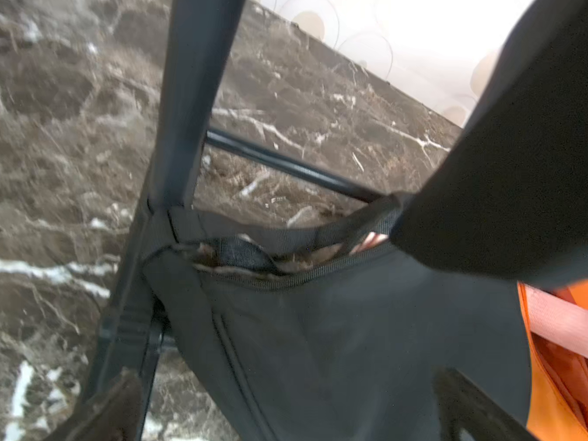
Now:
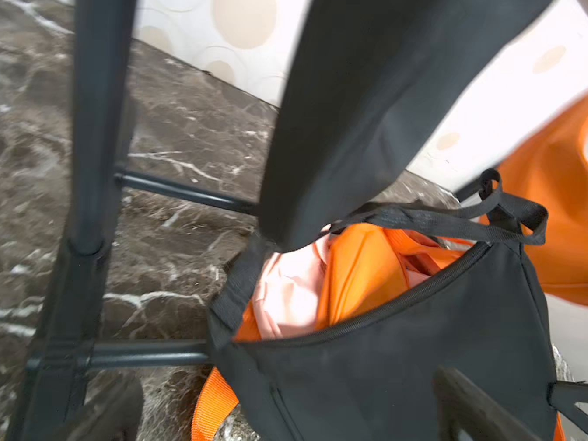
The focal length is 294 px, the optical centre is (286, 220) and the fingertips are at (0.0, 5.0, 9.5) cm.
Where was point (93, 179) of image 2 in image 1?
[181, 135]
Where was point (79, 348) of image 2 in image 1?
[151, 325]
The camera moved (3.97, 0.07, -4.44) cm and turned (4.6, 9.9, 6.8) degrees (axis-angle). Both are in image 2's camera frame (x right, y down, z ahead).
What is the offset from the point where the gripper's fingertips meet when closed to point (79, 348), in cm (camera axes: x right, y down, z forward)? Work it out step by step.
Match in image 1: (151, 325)
Lens distortion: small
Corrected for the turn = (151, 325) rotated by (-4.6, -9.9, -6.8) degrees = (94, 386)
Parallax in y = 386 - 348 = 38 px
Pixels from centre = 386 - 220 = 166 px
Depth = (focal length * move down - pixels from centre * move ahead) / parallax = (294 * 0.07 - 166 * (-4.44)) / 38 = (20.58 - (-737.04)) / 38 = 757.62 / 38 = 19.9 cm
Right of the camera: about -14.1 cm
Down from the camera: about 8.2 cm
Offset = (right, down, depth) - fingertips = (-14.1, 8.2, 19.9) - (0.0, 5.0, 9.5) = (-14.1, 3.2, 10.4) cm
Is that point where the fingertips would close? no
